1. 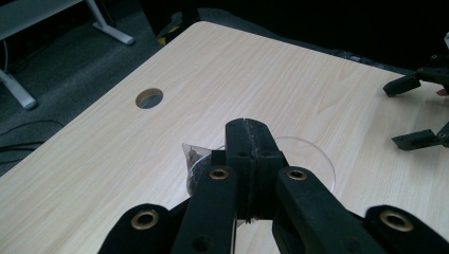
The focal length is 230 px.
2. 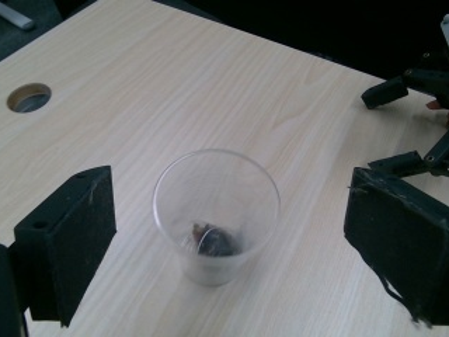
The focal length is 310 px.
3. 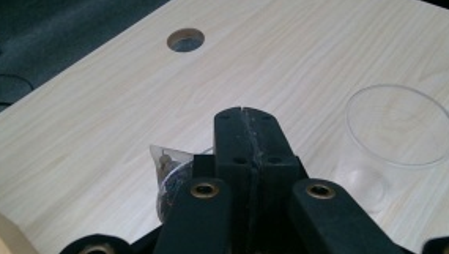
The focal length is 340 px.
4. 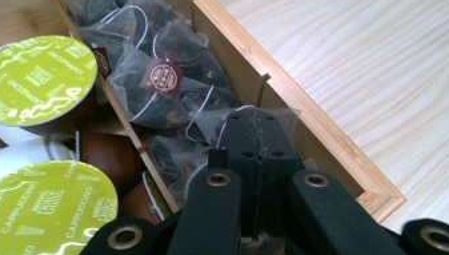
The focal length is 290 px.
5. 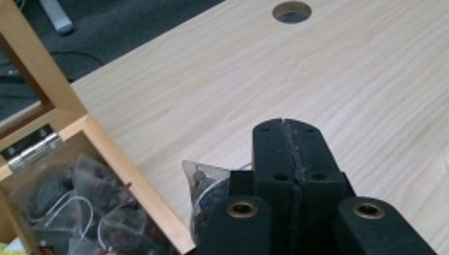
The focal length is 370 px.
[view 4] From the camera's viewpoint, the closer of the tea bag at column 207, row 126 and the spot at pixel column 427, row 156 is the tea bag at column 207, row 126.
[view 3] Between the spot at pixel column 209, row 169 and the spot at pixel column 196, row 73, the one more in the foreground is the spot at pixel column 209, row 169.
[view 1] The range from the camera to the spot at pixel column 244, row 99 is thirty-eight centimetres.
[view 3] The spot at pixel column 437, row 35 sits forty-two centimetres from the camera.
